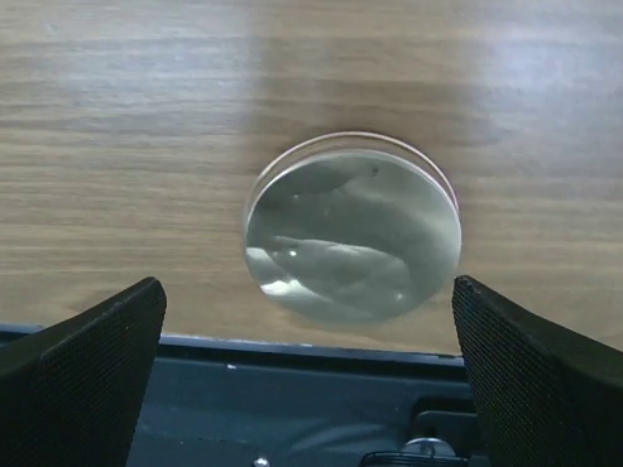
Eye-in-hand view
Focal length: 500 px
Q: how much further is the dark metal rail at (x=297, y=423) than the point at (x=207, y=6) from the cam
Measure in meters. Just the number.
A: 0.115
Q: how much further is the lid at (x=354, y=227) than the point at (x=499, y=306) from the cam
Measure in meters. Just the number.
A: 0.067
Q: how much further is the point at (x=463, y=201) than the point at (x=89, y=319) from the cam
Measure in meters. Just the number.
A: 0.077
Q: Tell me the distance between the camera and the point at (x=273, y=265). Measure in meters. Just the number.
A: 0.196
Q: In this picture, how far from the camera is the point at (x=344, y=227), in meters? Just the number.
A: 0.182
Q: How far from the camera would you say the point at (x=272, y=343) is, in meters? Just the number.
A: 0.245
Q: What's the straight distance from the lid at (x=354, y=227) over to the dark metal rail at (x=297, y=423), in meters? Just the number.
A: 0.145
